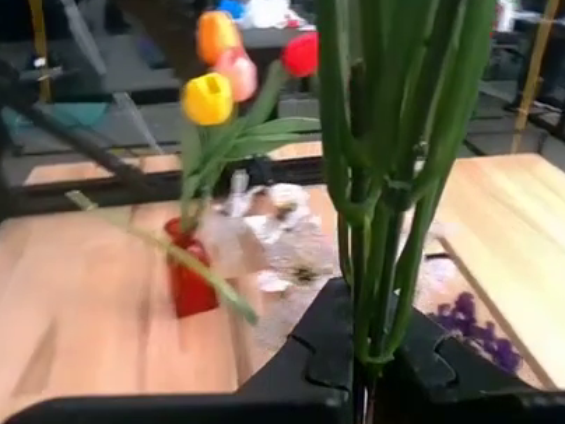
Input: I'm trying to figure out if point (90, 388) or point (508, 255) is closer to the camera. Which?
Output: Point (508, 255).
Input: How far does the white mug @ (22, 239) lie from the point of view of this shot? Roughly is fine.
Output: I'd need a view that shows the white mug, and this one doesn't.
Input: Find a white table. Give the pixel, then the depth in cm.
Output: I can't find the white table in this picture.
